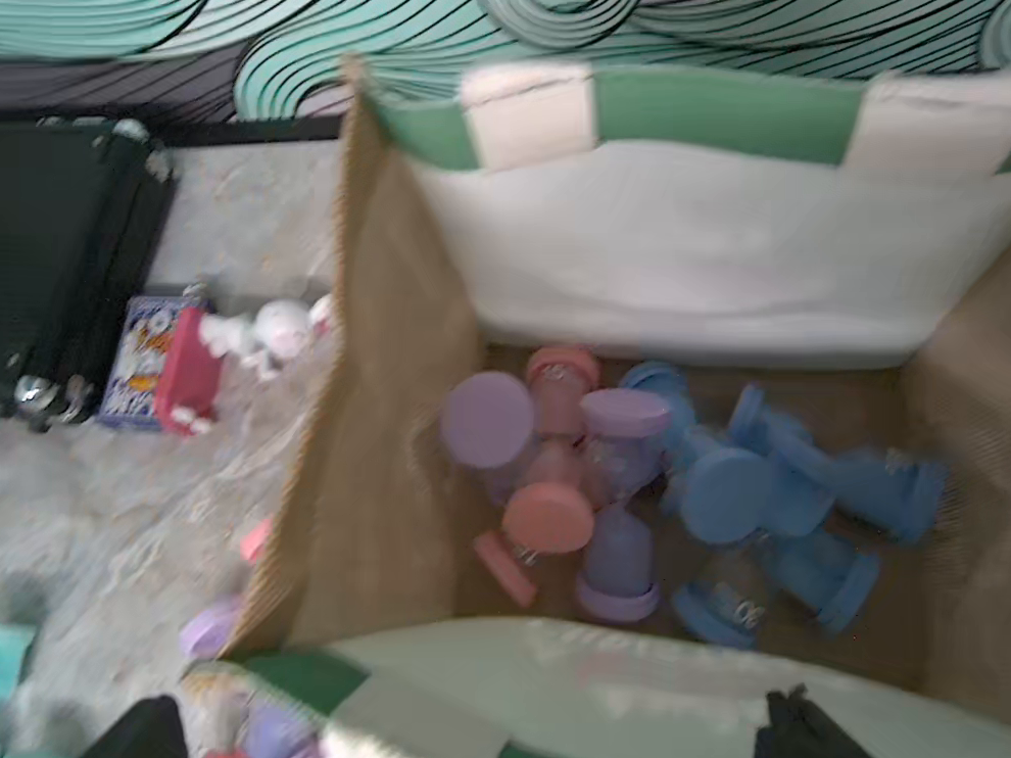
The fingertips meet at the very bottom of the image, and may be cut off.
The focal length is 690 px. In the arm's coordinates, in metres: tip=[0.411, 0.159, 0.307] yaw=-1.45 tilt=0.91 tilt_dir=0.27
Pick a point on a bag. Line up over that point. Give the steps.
Bag: at (686, 251)
Spot straight below the gripper: (527, 717)
Gap right in the picture ≈ 0.067 m
Gap up in the picture ≈ 0.159 m
Picture right, in the arm's axes = (cos(yaw), sin(yaw)) = (cos(-1.45), sin(-1.45)) = (0.121, -0.993)
Picture up, in the arm's axes = (-sin(yaw), cos(yaw)) = (0.993, 0.121)
Move = gap right · picture right + gap up · picture up = 0.067 · (0.121, -0.993) + 0.159 · (0.993, 0.121) = (0.166, -0.047) m
Goal = tip + move = (0.411, 0.159) + (0.166, -0.047) = (0.577, 0.112) m
Length of the move = √(0.166² + (-0.047)²) = 0.173 m
Lined up before the move (within 0.02 m)? 0.173 ≥ 0.02, so no
